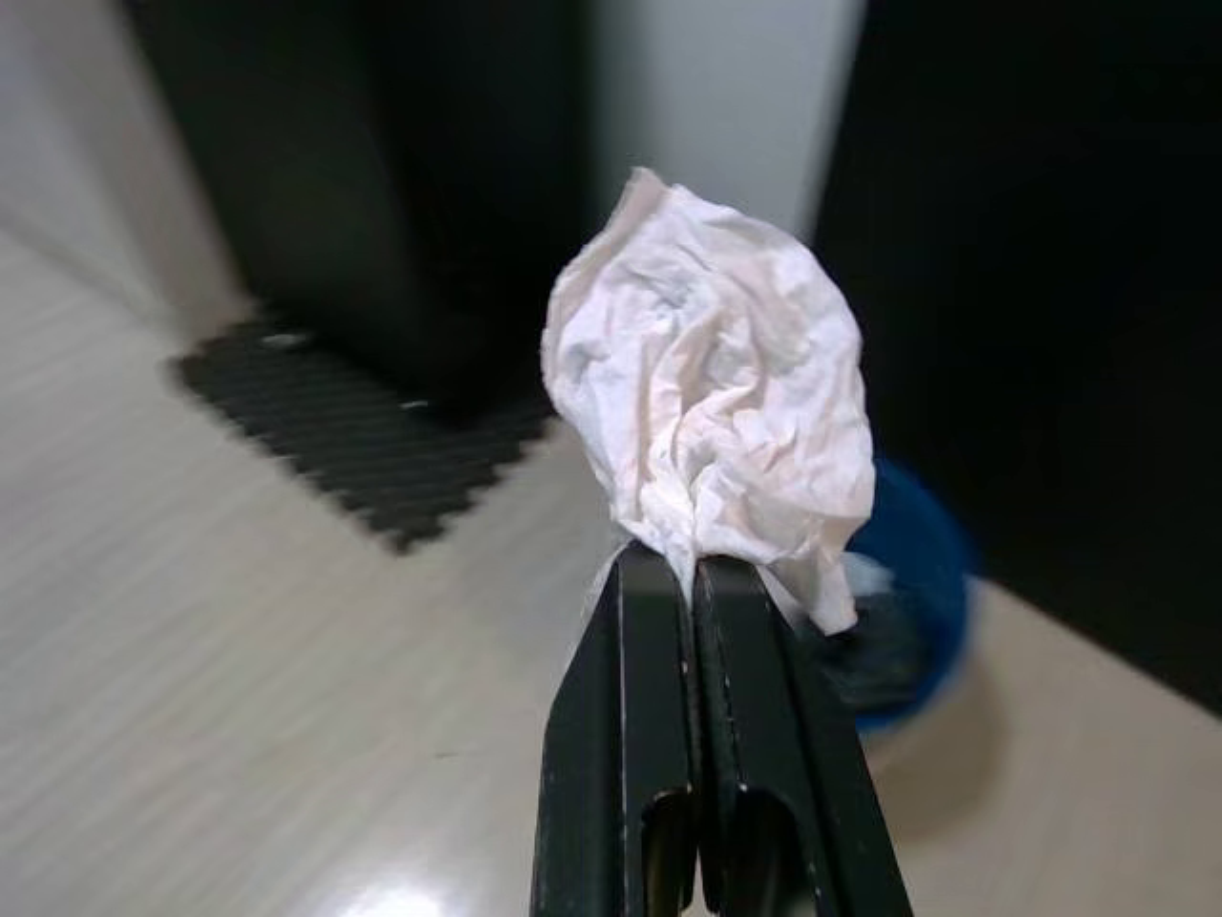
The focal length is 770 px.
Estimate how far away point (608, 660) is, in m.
0.08
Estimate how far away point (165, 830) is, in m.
0.81
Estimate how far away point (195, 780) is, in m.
0.83
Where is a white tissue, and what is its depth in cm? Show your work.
Location: (701, 342)
Endpoints: (543, 372), (866, 420)
Size in pixels = sqrt((866 - 543)^2 + (420 - 372)^2) = 327 px
Physical size: about 5.3 cm
Distance = focal length * physical size / size in pixels = 770 * 5.3 / 327 = 12.5 cm
